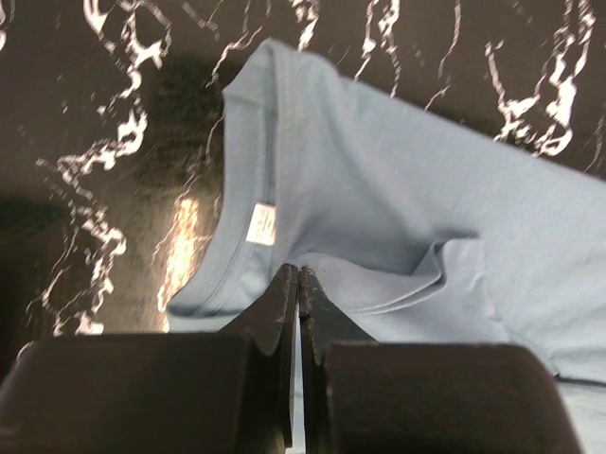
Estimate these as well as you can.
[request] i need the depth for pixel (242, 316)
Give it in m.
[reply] 0.094 m
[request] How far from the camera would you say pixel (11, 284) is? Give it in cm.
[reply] 24.6 cm
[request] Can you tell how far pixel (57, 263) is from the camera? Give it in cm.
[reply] 24.6 cm
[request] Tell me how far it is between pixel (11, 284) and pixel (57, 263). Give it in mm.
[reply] 34 mm
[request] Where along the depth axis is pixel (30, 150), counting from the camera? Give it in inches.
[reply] 9.2 in
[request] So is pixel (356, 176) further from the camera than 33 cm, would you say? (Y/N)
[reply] N
